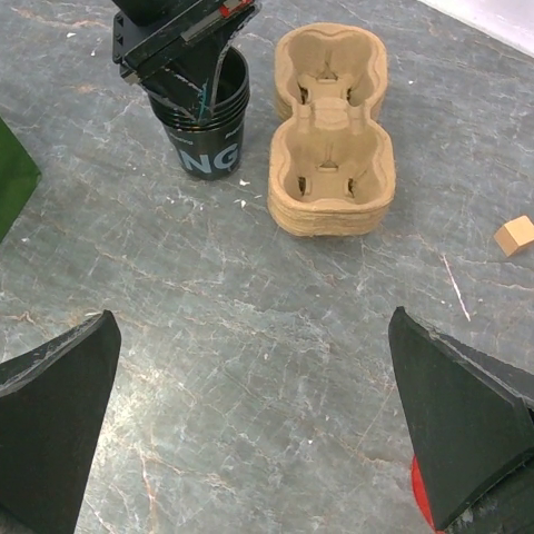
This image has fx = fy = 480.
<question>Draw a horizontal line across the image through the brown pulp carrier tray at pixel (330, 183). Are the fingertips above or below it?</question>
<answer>Below.</answer>
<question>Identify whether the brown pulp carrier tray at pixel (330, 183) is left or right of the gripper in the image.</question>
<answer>Right.</answer>
